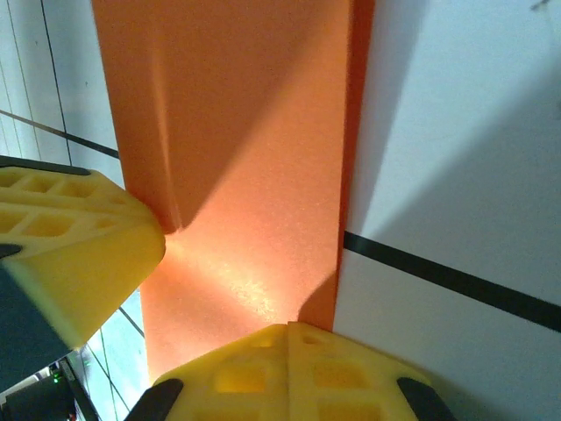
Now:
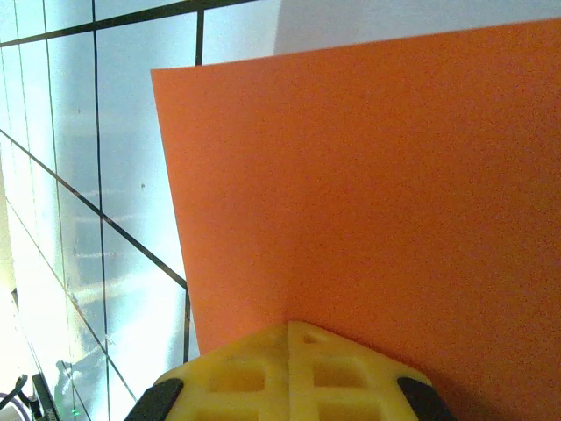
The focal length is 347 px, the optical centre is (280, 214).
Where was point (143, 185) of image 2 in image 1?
[86, 82]
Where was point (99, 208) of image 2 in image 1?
[64, 130]
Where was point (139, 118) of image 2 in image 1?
[74, 18]
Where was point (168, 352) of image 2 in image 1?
hidden
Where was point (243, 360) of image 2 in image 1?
moved
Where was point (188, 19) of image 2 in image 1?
out of view
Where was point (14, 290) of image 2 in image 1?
hidden
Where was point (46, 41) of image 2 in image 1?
out of view
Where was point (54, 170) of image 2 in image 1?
[30, 117]
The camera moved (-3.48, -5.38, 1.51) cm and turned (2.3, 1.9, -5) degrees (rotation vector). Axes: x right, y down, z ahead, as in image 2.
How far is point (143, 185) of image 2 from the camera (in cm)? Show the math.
Match in image 1: (86, 82)
Lens distortion: small
Without the rotation = (86, 82) rotated by (-2.3, -1.9, 5) degrees = (86, 79)
Disparity in y = 79 - 185 = -106 px
Pixels from centre = 79 - 214 = -135 px
Depth = (focal length * move down - pixels from centre * move ahead) / disparity = (347 * (-5.38) - (-135) * 1.51) / (-106) = (-1866.86 - (-203.85)) / (-106) = -1663.01 / (-106) = 15.7 cm
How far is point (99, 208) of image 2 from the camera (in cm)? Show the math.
Match in image 1: (64, 130)
Lens distortion: small
Without the rotation = (64, 130) rotated by (-2.3, -1.9, 5) degrees = (58, 124)
Disparity in y = 124 - 208 = -84 px
Pixels from centre = 124 - 214 = -90 px
Depth = (focal length * move down - pixels from centre * move ahead) / disparity = (347 * (-5.38) - (-90) * 1.51) / (-84) = (-1866.86 - (-135.9)) / (-84) = -1730.96 / (-84) = 20.6 cm
